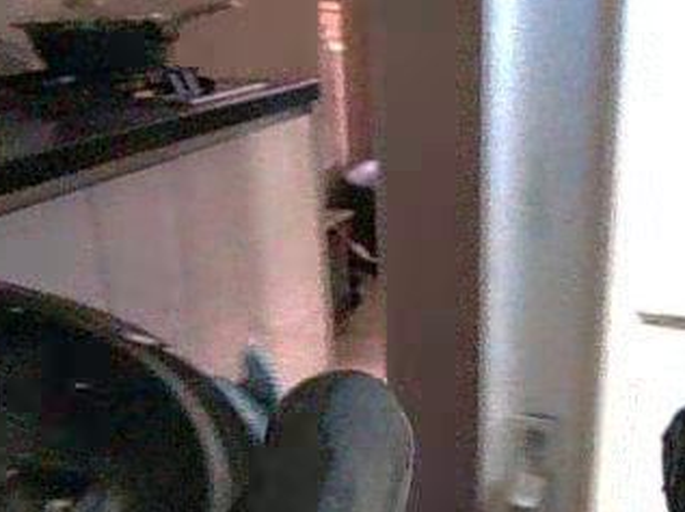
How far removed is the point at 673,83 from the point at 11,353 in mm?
220

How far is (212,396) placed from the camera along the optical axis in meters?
0.261

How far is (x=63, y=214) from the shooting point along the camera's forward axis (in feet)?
3.749

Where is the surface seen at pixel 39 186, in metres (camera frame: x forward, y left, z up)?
(1.103, 0.352, 0.078)

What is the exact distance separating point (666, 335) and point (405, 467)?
0.769 ft

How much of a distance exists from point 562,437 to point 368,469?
0.855ft

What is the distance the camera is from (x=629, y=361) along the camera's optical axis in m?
0.305

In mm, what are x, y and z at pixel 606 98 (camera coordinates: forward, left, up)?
(280, -85, 51)

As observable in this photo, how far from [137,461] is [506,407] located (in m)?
0.141

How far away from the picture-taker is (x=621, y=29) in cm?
26.9

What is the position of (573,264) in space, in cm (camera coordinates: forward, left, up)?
(30.0, -8.1, -0.3)

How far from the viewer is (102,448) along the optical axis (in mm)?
251

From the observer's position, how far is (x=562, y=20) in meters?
0.277

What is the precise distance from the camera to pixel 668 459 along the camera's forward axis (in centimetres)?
10.1

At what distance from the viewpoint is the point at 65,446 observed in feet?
0.836

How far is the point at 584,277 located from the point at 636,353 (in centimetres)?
3.6

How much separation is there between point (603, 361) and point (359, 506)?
25.0cm

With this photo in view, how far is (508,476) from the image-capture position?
0.332 m
